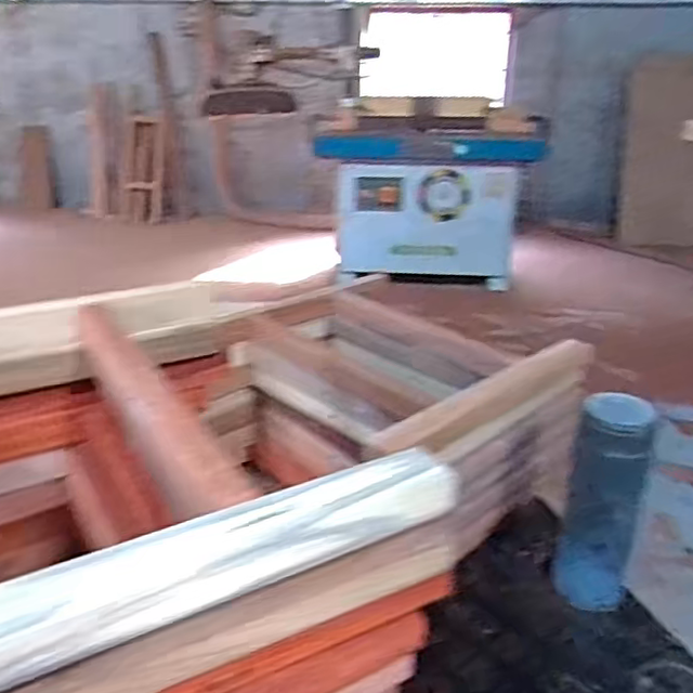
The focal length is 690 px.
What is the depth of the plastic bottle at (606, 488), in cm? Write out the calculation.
Opposite edges: (624, 392), (581, 610)
Actual size ≈ 21.5 cm
Size in pixels = √((624 − 581)² + (610 − 392)²) = 222 px
Depth = focal length × actual size ÷ size in pixels = 690 × 21.5 ÷ 222 = 66.8 cm
